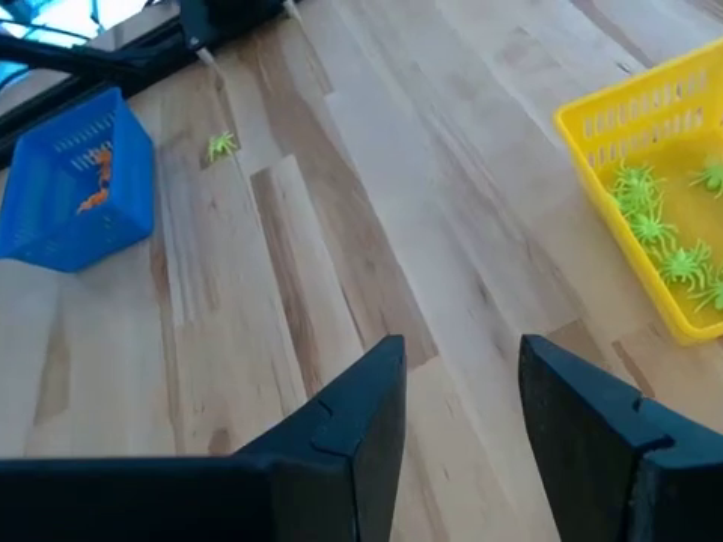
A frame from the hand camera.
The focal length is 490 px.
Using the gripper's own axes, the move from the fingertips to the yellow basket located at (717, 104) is 166 millimeters to the right, 47 millimeters up and 215 millimeters forward.
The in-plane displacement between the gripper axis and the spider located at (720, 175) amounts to 165 millimeters to the right and 8 millimeters up.
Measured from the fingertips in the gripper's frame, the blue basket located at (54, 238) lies 304 millimeters to the left, 54 millimeters down and 270 millimeters forward.
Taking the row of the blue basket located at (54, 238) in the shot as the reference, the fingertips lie below it.
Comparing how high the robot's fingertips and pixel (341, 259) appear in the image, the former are lower.
